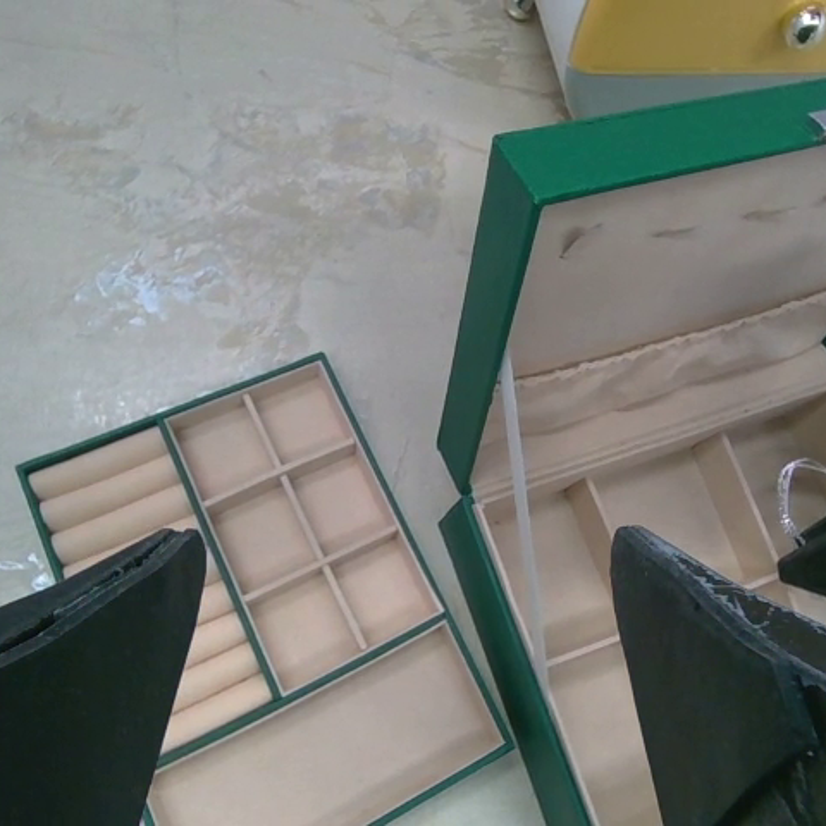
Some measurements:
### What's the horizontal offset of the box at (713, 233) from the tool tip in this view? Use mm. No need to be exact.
108 millimeters right

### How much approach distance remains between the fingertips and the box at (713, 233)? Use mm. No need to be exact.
154 millimeters

